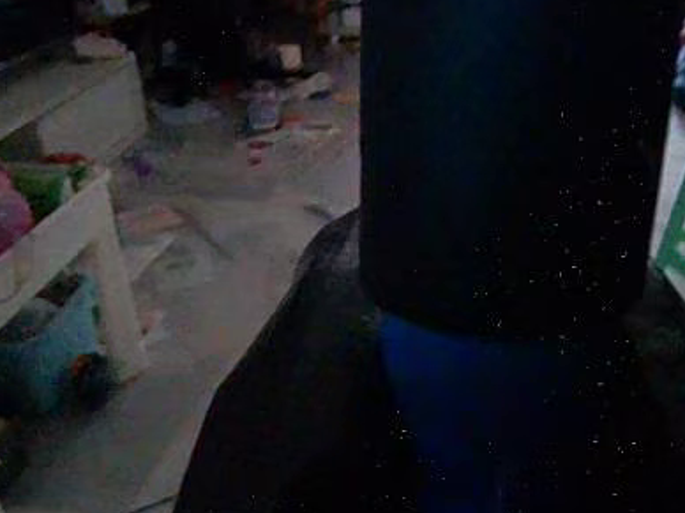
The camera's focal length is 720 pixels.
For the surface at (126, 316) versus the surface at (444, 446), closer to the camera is the surface at (444, 446).
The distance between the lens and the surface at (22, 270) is 1007 millimeters.
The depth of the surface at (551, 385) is 60 millimeters.
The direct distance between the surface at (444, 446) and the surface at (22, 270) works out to 1038 millimeters.
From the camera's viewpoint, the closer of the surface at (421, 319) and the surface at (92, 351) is the surface at (421, 319).
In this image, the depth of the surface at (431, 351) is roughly 61 millimeters.
